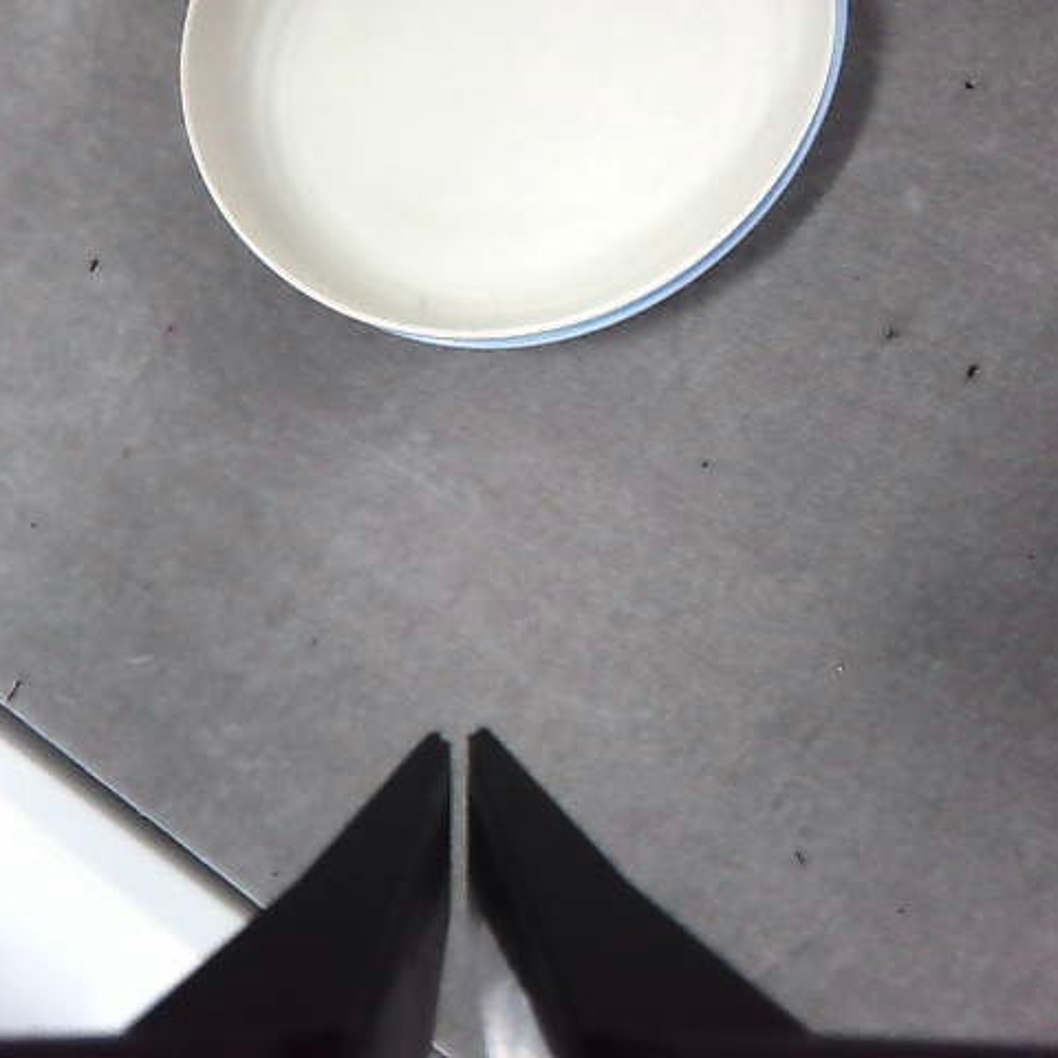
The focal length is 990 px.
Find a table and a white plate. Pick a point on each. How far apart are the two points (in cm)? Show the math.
Table: at (790, 618), depth ≈ 29.2 cm
White plate: at (516, 155), depth ≈ 33.0 cm
Gap across the image ≈ 16.9 cm
Depth gap = 33.0 − 29.2 = 3.8 cm
Straight-line distance = √(gap across the image² + depth gap²) = √(16.9² + 3.8²) = 17.3 cm
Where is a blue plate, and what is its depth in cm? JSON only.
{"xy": [613, 166], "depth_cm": 31.9}
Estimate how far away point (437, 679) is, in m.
0.318
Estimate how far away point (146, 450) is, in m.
0.357
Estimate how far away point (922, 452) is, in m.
0.288
